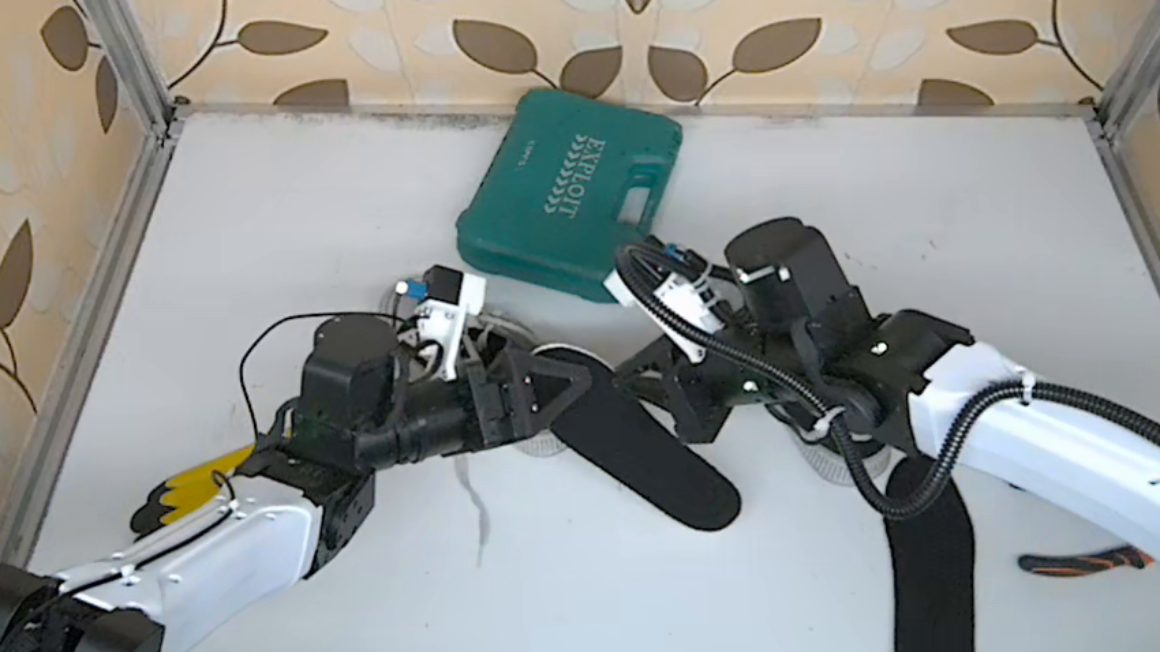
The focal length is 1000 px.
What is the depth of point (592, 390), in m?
0.790
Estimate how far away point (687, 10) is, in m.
1.148
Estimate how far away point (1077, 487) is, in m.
0.522
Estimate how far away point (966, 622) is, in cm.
84.1
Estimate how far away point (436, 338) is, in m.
0.777
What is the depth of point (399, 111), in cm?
124.0
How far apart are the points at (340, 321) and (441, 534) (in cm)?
29.3
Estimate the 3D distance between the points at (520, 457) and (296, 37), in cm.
56.8
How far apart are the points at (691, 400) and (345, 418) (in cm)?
24.3
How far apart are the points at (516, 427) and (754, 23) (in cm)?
62.6
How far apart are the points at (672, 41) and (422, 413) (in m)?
0.629
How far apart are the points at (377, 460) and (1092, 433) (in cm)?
46.2
